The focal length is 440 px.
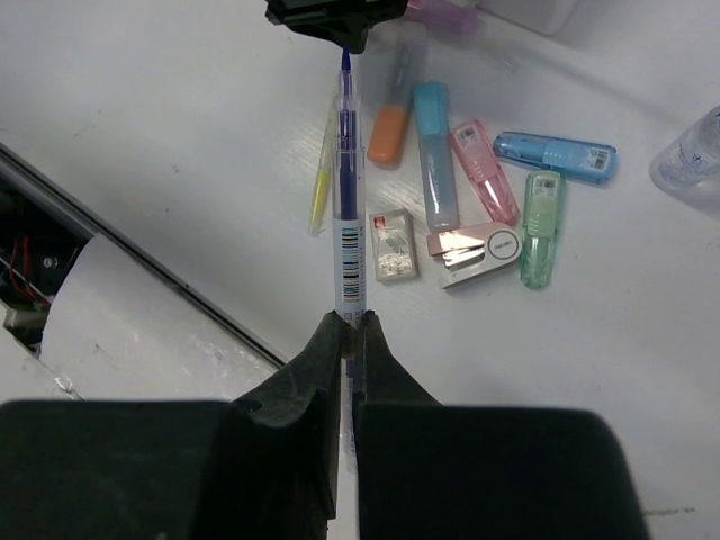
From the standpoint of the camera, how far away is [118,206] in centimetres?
43.6

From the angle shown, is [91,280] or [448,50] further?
[91,280]

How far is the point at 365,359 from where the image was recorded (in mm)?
100

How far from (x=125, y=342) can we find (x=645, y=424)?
0.438 meters

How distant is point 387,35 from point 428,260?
19.4 cm

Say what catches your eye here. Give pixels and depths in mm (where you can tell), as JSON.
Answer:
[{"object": "clear bottle", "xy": [692, 163]}, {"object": "blue-tipped pen", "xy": [351, 215], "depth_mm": 131}, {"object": "small white box", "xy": [393, 246], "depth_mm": 343}, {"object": "rose-gold stapler", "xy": [473, 246], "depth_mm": 319}]

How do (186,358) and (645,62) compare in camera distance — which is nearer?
(645,62)

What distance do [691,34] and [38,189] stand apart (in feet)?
1.961

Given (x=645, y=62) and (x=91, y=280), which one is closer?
(x=645, y=62)

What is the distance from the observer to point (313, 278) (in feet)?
1.230

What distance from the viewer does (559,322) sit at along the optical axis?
321 mm

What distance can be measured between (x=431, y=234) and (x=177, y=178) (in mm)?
250

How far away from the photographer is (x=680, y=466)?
295mm

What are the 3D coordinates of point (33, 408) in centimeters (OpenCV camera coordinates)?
(-2.6, 1.1, 3.4)

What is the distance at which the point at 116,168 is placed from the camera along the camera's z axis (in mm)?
440

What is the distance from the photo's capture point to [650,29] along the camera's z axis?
1.040 feet

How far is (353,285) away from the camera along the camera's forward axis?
13.8 cm

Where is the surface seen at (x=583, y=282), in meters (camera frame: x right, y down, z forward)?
(0.154, 0.012, 0.318)
